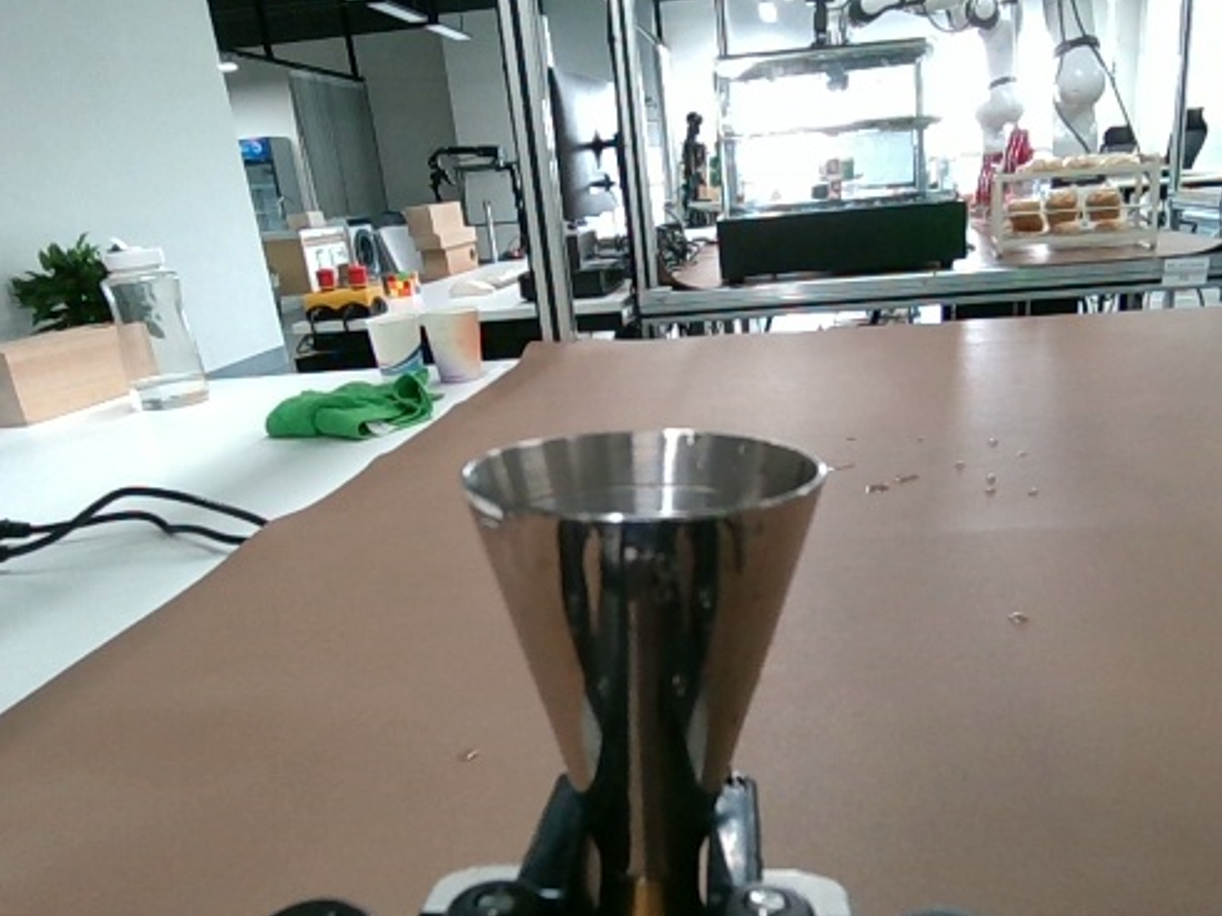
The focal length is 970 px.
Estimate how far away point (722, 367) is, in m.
1.109
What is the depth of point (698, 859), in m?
0.137
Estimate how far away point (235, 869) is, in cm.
32.7
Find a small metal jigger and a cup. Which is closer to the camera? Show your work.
Small metal jigger: at (643, 551), depth ≈ 10.9 cm
Cup: at (449, 327), depth ≈ 120.0 cm
Compare the depths: 10.9 < 120.0
Answer: small metal jigger
